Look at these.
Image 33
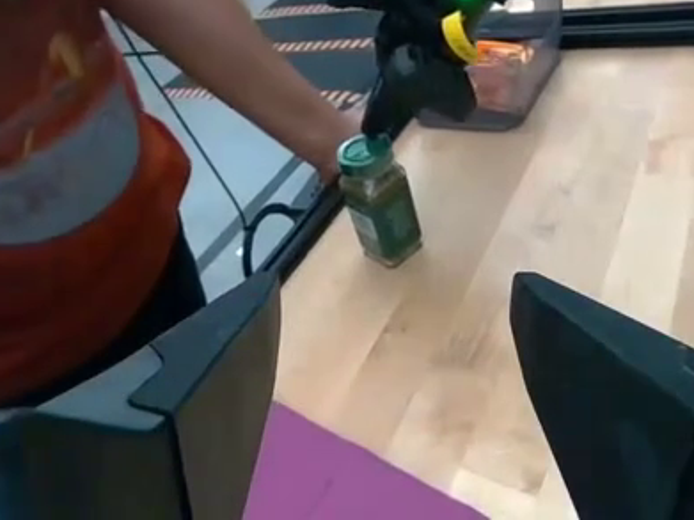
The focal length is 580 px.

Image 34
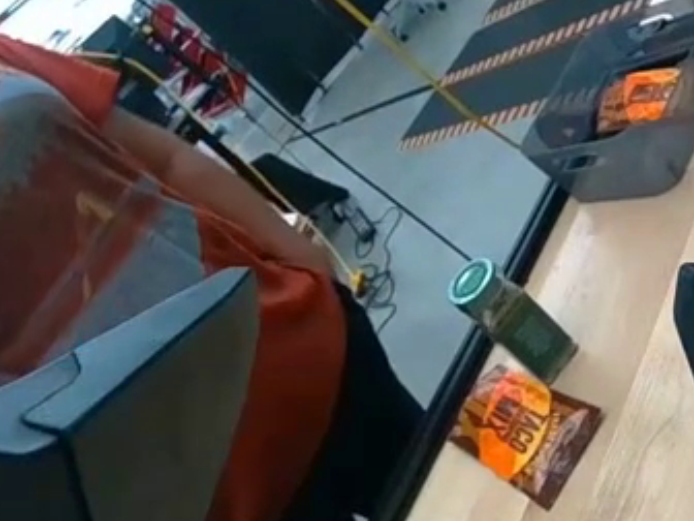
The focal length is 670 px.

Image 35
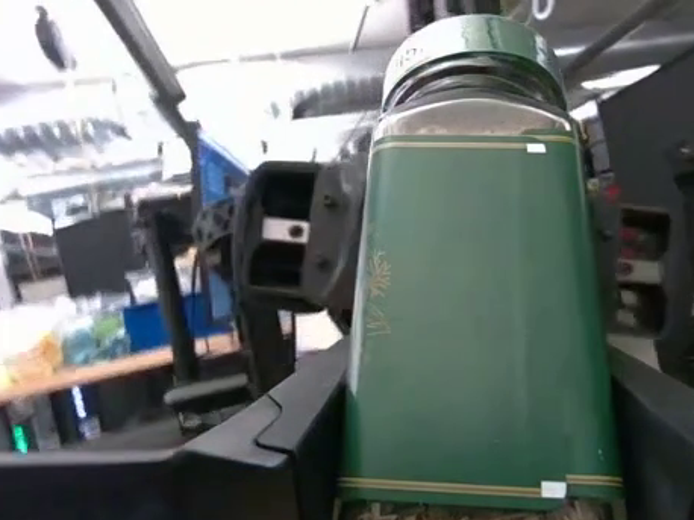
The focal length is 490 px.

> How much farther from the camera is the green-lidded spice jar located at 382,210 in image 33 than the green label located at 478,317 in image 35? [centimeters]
39.3 cm
